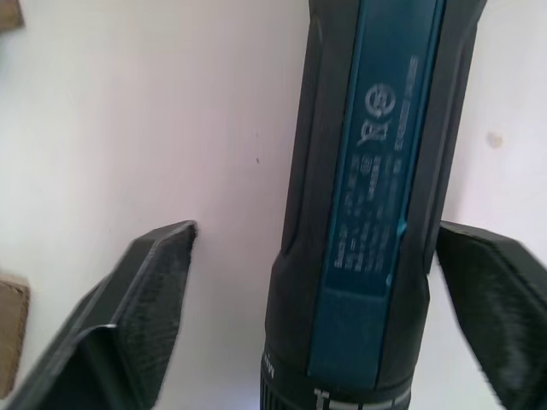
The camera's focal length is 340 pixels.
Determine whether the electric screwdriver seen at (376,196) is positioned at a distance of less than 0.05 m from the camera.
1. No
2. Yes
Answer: 1
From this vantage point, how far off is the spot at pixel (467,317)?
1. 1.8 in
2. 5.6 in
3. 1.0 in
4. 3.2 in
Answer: 4
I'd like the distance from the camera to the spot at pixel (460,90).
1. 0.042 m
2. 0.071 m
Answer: 2
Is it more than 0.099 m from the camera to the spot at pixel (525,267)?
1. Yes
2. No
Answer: 2
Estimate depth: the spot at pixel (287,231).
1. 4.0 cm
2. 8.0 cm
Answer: 2
